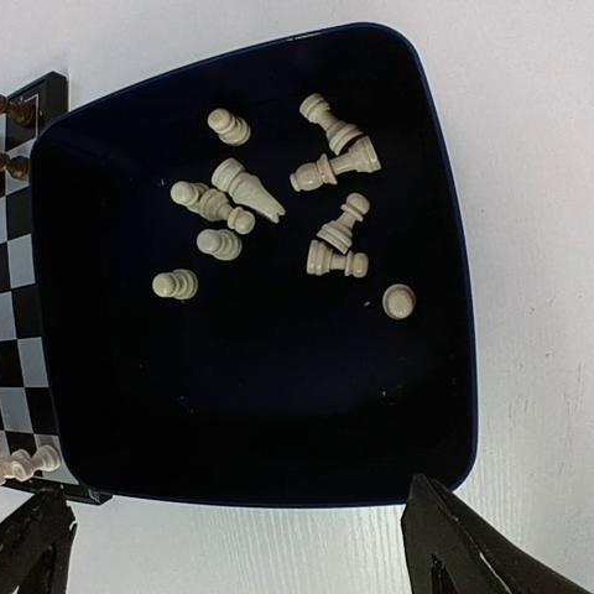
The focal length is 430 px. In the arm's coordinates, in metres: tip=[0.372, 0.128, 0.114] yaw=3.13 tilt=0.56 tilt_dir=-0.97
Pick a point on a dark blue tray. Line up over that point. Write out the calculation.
Dark blue tray: pixel (269, 390)
Spot straight below the gripper: (317, 400)
Gap right in the image ≈ -0.024 m
Gap up in the image ≈ 0.004 m
Image right, in the arm's axes = (cos(yaw), sin(yaw)) = (cos(3.13), sin(3.13)) = (-1.000, 0.012)
Image up, in the arm's axes = (-sin(yaw), cos(yaw)) = (-0.012, -1.000)
Move = gap right · image right + gap up · image up = -0.024 · (-1.000, 0.012) + 0.004 · (-0.012, -1.000) = (0.024, -0.004) m
Target = tip + move = (0.372, 0.128) + (0.024, -0.004) = (0.396, 0.124) m
Distance to move = √(0.024² + (-0.004)²) = 0.024 m
Lined up to begin with (within 0.02 m)? 0.024 ≥ 0.02, so no
